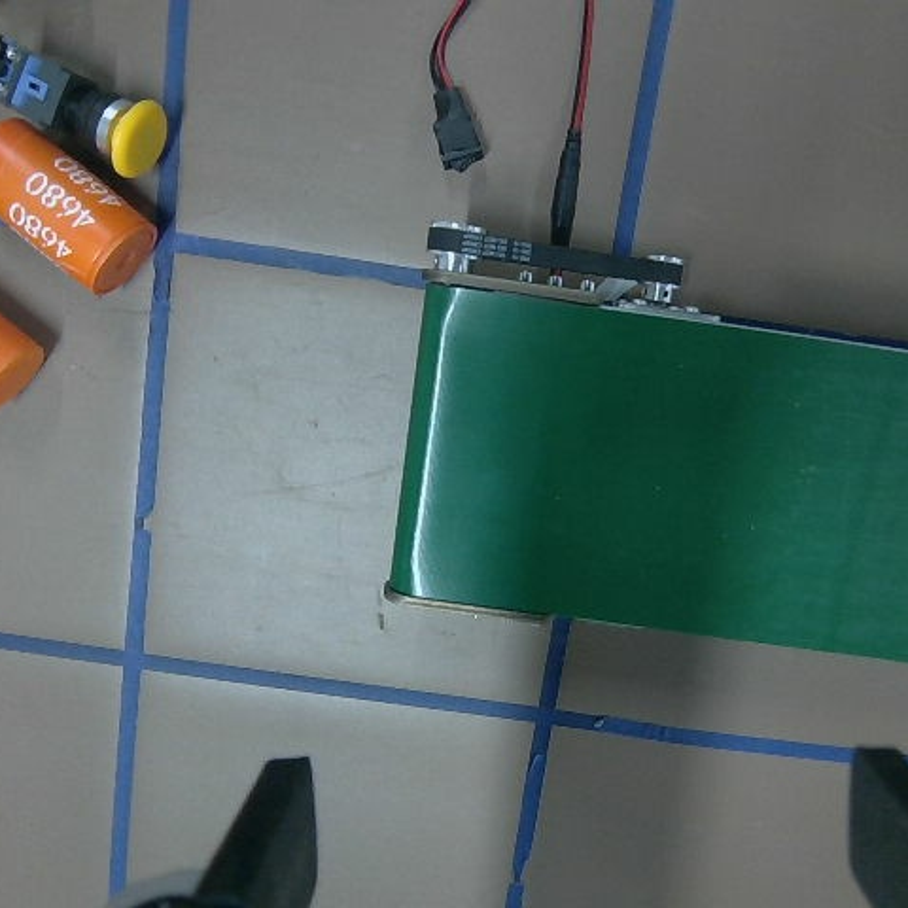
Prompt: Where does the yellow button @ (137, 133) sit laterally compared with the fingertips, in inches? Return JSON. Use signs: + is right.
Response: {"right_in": -7.6}

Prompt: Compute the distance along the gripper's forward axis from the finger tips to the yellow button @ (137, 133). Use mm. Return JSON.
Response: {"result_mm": 282}

